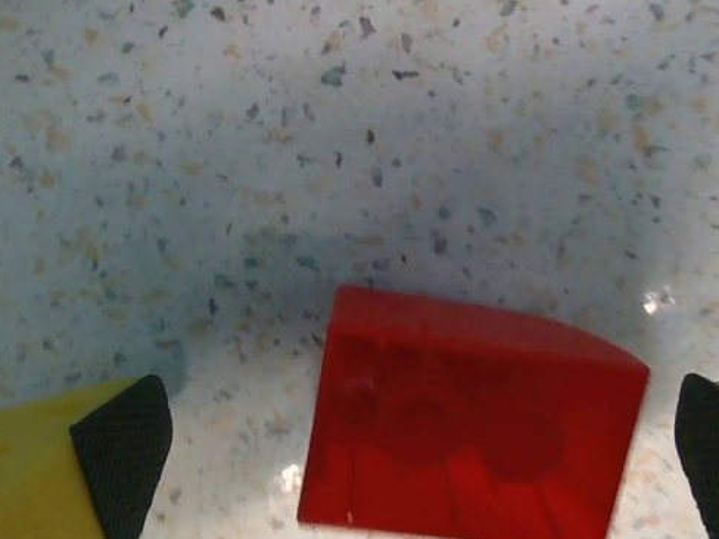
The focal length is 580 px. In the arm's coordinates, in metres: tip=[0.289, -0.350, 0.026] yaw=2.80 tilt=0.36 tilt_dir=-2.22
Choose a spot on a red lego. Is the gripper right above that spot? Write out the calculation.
Red lego: at (472, 421)
Spot straight below the gripper: (423, 410)
Error right in the image ≈ 0.006 m
Error up in the image ≈ 0.003 m
Image right, in the arm's axes = (cos(yaw), sin(yaw)) = (cos(2.80), sin(2.80)) = (-0.942, 0.335)
Image up, in the arm's axes = (-sin(yaw), cos(yaw)) = (-0.335, -0.942)
Move = error right × image right + error up × image up = 0.006 × (-0.942, 0.335) + 0.003 × (-0.335, -0.942) = (-0.007, -0.001) m
Goal = tip + move = (0.289, -0.350) + (-0.007, -0.001) = (0.282, -0.351) m
Length of the move = √((-0.007)² + (-0.001)²) = 0.007 m
Lined up (within 0.02 m)? 0.007 < 0.02, so yes
